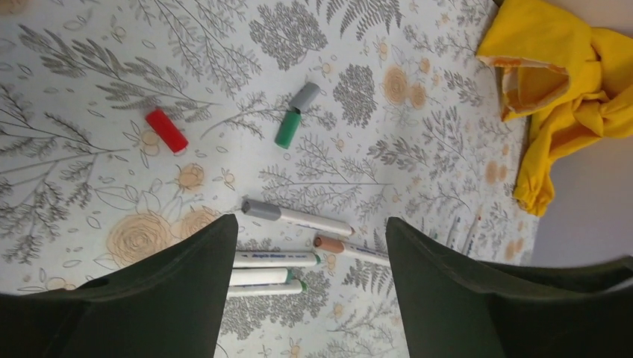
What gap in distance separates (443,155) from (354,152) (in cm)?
16.1

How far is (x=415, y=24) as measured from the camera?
0.361 meters

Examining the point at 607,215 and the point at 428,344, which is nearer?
the point at 428,344

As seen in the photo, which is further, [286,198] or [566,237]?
[566,237]

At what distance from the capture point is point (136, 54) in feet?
0.678

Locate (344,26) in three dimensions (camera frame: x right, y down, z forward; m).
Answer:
(0.025, -0.148, 0.303)

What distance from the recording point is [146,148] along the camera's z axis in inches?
8.55

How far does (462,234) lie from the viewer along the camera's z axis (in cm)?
48.0

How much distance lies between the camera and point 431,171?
16.28 inches

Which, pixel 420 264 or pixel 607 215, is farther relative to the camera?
pixel 607 215

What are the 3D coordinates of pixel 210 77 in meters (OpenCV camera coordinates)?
(-0.079, -0.078, 0.236)

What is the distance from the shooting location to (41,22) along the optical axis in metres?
0.178

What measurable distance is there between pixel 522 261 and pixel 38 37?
2.531 ft

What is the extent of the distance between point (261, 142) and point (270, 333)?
0.579 ft

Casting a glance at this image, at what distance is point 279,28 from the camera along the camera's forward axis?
264mm

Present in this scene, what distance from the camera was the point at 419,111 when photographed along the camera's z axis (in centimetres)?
38.4

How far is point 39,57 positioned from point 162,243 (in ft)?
0.439

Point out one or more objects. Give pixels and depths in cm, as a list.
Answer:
- red cap (166,130): 21.8 cm
- green cap (288,129): 27.2 cm
- mat (418,45): 36.8 cm
- grey cap (304,96): 27.7 cm
